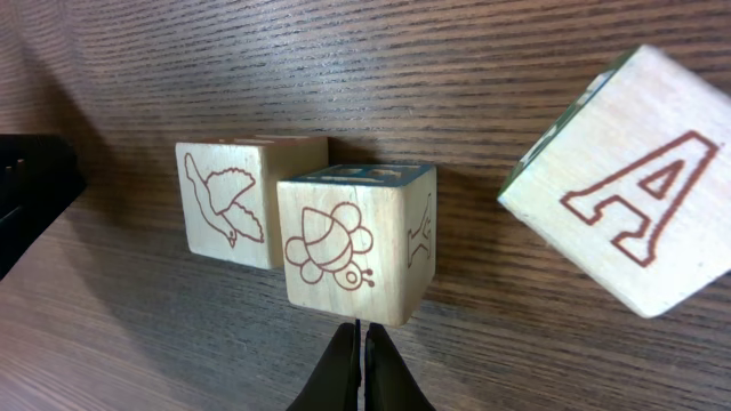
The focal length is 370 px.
If I'm looking through this camera, how far away is the bee-picture cube at x=347, y=247 (mm)? Leave out the unit.
77

distance from camera to the surface at x=513, y=359 (mm)? Leave out the unit.
100

From the camera, how far is the bird-picture cube at x=234, y=206 (mm)? Leave out the unit.
89

Now find how far the bee-picture cube at x=347, y=247 is from the bird-picture cube at x=234, y=206. (Unit: mm) Leave out the unit.
31

From where this photo was taken, how far away is the surface at x=55, y=255 (mm)? Leave out the unit.
197

By what amount is the surface at x=507, y=88 deeper than the surface at x=385, y=385 (mm)? Leave out the unit.
23

What distance separates the surface at x=165, y=37 from the camera (mm)? Leave out the unit.
126

What distance separates the surface at x=87, y=51 from the camera (mm)? Leave out the unit.
146

